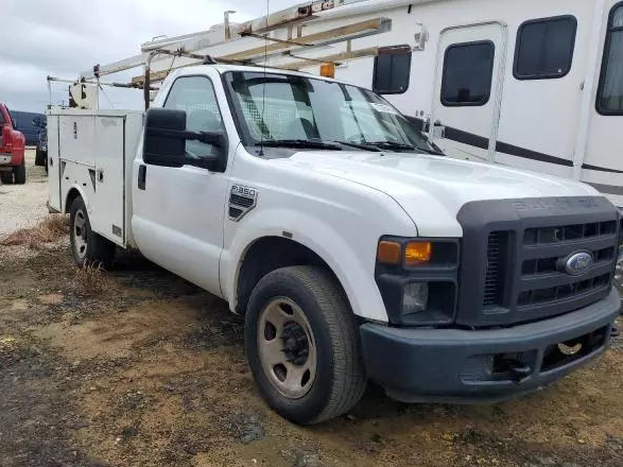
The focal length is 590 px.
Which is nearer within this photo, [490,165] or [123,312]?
[490,165]

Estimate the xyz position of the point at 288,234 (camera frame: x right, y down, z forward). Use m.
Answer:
(-0.13, 0.00, 3.15)

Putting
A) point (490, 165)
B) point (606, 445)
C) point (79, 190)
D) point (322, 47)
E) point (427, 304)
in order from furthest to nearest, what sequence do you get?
1. point (322, 47)
2. point (79, 190)
3. point (490, 165)
4. point (606, 445)
5. point (427, 304)

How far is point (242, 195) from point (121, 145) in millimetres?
1908

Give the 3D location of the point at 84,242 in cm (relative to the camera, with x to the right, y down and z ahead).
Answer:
(-236, 9, 609)

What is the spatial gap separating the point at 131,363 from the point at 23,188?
11.0 meters

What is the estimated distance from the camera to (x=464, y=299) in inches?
104

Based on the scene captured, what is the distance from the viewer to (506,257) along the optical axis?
268 centimetres

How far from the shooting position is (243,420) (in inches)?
126

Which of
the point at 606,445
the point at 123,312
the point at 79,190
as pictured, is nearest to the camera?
the point at 606,445

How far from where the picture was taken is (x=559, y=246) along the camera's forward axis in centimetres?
286

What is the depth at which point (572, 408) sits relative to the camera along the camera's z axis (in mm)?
3610

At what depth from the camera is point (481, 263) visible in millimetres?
2609

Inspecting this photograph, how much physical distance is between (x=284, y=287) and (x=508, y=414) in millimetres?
1584

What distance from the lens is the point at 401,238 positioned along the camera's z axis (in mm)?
2576

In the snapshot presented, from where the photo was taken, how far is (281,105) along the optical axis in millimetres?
4010

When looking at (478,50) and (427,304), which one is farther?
(478,50)

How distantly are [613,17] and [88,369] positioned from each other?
5304mm

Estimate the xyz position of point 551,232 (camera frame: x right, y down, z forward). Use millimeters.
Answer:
(1165, -2, 2876)

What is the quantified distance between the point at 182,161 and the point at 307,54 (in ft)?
14.4

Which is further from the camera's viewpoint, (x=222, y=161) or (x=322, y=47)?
(x=322, y=47)

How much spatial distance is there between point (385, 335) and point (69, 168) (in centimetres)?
487

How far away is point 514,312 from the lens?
8.98 feet
